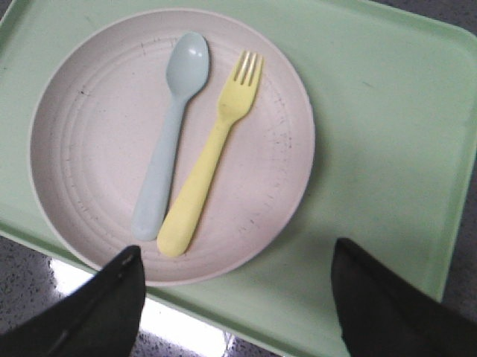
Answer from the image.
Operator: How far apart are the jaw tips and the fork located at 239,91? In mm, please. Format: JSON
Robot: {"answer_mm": 189}
